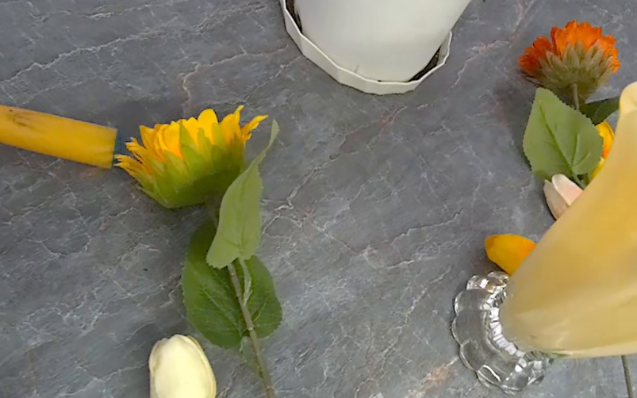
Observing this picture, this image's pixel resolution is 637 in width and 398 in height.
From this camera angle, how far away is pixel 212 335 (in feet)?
1.07

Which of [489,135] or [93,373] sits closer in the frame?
[93,373]

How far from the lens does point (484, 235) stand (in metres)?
0.45

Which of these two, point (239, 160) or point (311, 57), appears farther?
point (311, 57)

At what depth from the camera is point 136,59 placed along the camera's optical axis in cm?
43.2

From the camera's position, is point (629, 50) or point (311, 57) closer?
point (311, 57)

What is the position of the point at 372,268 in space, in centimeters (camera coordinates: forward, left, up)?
(40.3, -4.4, -5.1)

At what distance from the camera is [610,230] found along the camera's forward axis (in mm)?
243

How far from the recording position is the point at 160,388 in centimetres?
30.5

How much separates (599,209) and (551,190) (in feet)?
0.73

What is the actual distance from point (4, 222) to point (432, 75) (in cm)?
36.0

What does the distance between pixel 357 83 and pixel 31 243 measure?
10.54 inches

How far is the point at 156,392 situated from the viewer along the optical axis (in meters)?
0.30

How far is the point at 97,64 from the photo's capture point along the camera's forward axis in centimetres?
42.2

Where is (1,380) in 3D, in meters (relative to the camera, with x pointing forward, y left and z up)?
(0.317, 0.170, -0.095)

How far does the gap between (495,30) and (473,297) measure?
30.2 centimetres

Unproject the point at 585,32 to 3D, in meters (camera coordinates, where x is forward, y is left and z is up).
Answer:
(0.497, -0.260, 0.150)

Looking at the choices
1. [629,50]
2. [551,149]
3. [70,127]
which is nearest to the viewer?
[70,127]

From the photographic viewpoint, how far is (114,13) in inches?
17.58

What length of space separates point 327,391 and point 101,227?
0.18 meters

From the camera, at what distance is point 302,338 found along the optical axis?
0.37 meters

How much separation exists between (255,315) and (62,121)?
16.6 centimetres

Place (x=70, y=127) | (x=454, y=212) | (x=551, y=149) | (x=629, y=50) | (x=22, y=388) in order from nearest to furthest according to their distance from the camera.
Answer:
(x=22, y=388) → (x=70, y=127) → (x=454, y=212) → (x=551, y=149) → (x=629, y=50)
